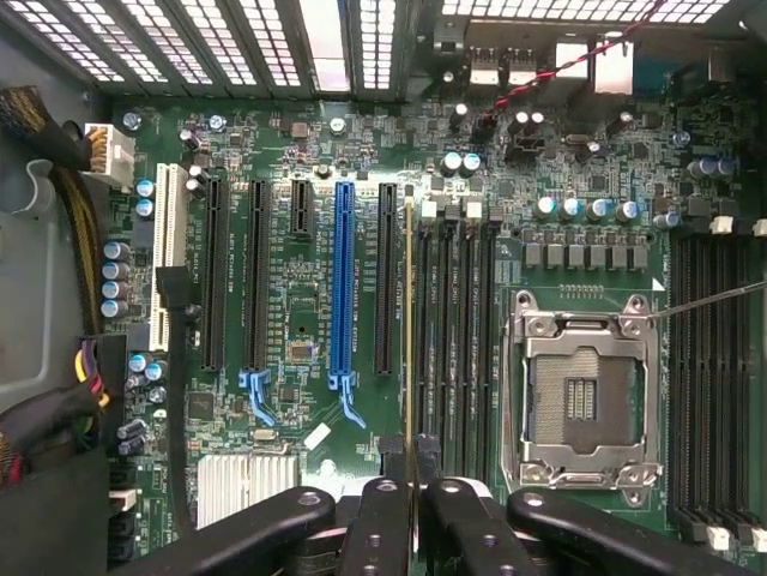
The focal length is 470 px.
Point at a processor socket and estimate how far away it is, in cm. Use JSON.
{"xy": [581, 431], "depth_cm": 22.4}
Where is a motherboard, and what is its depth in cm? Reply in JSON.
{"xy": [518, 347], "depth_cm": 22.7}
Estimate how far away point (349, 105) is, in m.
0.231
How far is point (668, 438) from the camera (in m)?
0.228
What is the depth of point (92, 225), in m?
0.210
